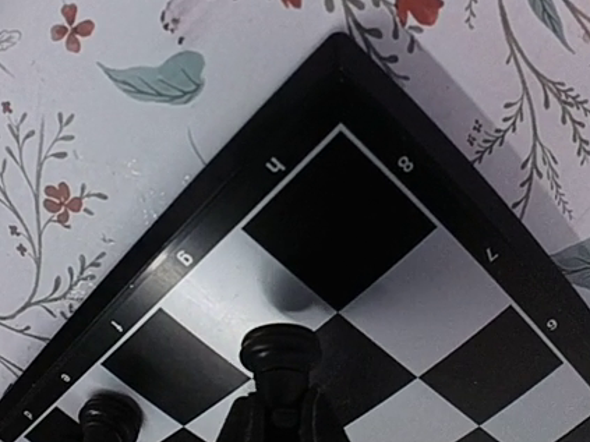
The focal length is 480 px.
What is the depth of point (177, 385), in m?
0.123
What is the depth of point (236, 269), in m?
0.110
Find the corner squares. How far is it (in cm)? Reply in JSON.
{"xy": [350, 222], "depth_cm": 10.5}
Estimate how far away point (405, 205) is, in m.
0.102
